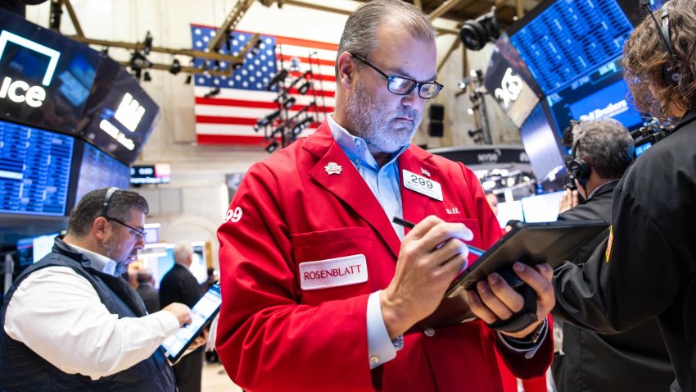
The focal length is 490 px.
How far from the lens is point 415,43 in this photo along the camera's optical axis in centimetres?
147

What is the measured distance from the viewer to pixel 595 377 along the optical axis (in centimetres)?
215

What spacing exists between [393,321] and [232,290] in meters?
0.39

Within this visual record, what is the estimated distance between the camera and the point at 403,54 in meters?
1.46

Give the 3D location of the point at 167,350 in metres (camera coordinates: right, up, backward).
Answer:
(-1.05, -0.89, -2.83)

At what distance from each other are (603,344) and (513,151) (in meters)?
9.12

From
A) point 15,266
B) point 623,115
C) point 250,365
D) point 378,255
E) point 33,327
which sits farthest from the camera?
point 15,266

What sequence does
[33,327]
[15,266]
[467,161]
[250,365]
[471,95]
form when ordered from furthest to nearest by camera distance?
[471,95]
[467,161]
[15,266]
[33,327]
[250,365]

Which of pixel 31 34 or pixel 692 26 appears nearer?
pixel 692 26

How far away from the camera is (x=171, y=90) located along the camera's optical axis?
1123 cm

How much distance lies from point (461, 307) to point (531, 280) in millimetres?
219

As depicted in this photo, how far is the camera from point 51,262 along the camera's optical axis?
233 cm

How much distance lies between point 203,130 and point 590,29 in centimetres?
859

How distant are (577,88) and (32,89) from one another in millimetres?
4717

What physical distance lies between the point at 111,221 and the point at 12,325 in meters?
0.75

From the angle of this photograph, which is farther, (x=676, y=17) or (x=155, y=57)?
(x=155, y=57)

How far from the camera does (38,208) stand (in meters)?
4.69

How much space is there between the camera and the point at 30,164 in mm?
4531

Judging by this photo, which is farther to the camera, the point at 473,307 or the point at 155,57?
the point at 155,57

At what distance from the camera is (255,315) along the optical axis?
1.11 m

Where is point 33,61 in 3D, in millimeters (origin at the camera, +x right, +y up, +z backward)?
(-2674, 1137, -4148)

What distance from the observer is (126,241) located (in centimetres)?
286

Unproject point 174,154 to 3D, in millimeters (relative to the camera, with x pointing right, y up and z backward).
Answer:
(-3974, 944, -11156)
